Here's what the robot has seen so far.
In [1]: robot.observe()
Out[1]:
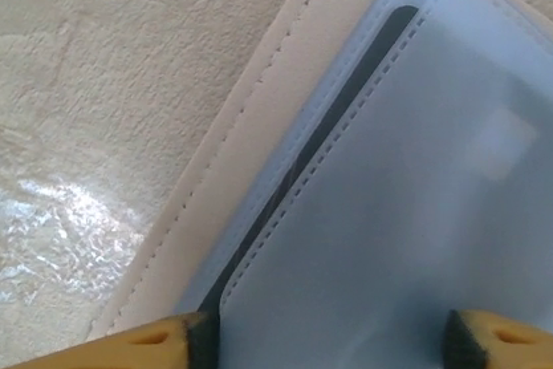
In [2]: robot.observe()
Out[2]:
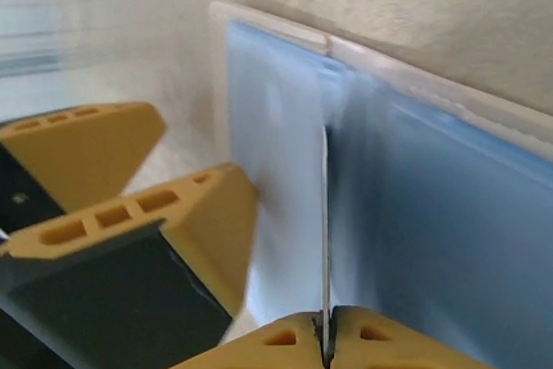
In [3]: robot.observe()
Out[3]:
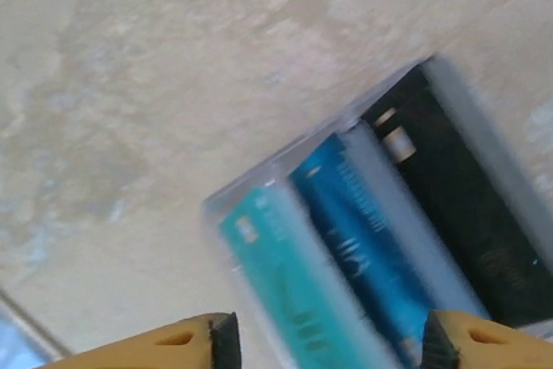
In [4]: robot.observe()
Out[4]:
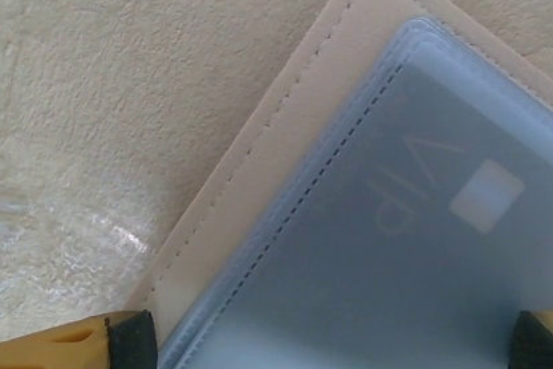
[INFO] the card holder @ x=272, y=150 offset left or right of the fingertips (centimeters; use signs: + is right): -1.1
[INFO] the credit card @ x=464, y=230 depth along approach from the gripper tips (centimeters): 1.0
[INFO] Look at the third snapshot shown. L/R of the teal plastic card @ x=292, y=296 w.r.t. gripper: left
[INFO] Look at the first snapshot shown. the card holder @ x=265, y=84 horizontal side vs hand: left
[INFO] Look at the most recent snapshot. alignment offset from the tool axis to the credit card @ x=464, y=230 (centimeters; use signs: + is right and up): +2.4, +1.6
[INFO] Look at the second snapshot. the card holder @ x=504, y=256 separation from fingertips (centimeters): 3.4
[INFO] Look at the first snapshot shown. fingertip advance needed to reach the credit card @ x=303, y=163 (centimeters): 1.4
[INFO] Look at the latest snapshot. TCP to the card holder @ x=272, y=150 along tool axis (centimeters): 1.8
